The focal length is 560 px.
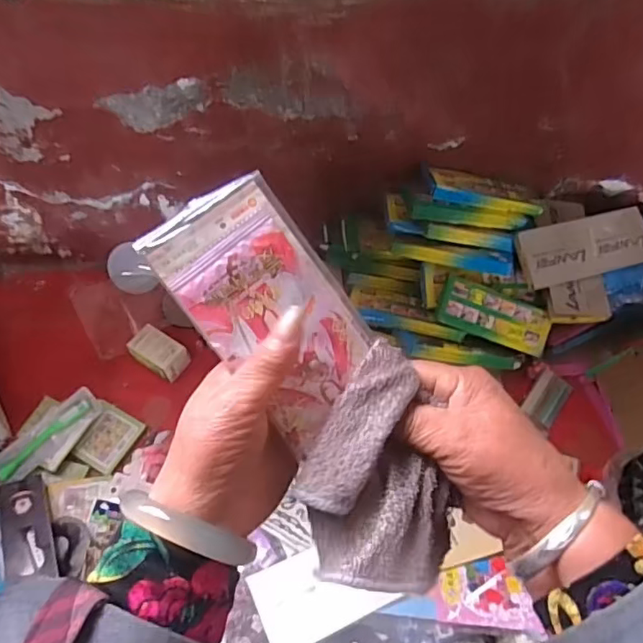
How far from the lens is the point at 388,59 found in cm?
71.5

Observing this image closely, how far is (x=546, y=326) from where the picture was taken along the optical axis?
864mm

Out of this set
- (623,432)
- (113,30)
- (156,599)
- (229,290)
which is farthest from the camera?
(623,432)

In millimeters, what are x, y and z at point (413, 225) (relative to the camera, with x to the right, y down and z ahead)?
(141, -146, 853)

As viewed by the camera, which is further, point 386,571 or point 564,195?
point 564,195

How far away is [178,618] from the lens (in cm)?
26.2

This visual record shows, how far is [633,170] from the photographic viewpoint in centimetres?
90.3

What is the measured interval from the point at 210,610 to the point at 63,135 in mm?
725

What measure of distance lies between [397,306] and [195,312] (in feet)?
2.025

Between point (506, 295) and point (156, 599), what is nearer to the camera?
point (156, 599)

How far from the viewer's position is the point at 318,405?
30.9 cm

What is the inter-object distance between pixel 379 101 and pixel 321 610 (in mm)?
659

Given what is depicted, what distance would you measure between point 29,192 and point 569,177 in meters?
0.859

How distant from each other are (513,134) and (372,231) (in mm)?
257

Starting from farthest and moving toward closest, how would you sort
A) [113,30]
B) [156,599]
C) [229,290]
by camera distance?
1. [113,30]
2. [229,290]
3. [156,599]

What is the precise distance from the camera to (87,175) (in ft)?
2.804

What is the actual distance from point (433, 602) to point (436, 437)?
495 millimetres

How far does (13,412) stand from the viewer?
2.867ft

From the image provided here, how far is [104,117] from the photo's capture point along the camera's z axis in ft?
2.512

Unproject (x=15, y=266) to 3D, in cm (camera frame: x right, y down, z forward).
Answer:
(-57.5, -10.3, 105.4)

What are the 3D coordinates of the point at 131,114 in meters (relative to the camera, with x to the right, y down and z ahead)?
(-0.258, -0.281, 0.762)

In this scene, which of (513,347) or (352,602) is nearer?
(352,602)

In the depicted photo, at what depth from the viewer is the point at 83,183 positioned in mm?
870
